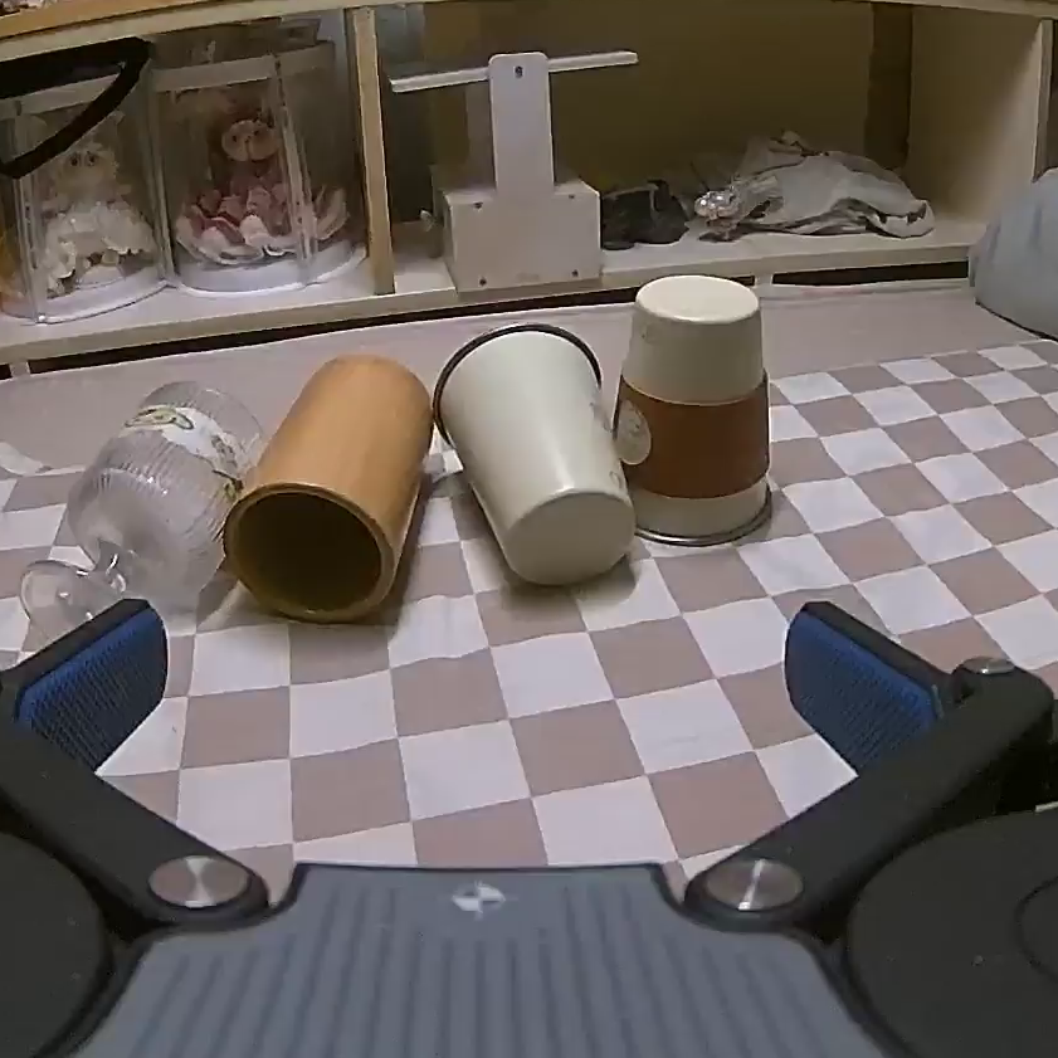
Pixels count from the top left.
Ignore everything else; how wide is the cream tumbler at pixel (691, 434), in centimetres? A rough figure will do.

7 centimeters

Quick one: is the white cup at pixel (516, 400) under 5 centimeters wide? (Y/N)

N

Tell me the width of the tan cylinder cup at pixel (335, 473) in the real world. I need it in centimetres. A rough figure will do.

7 centimeters

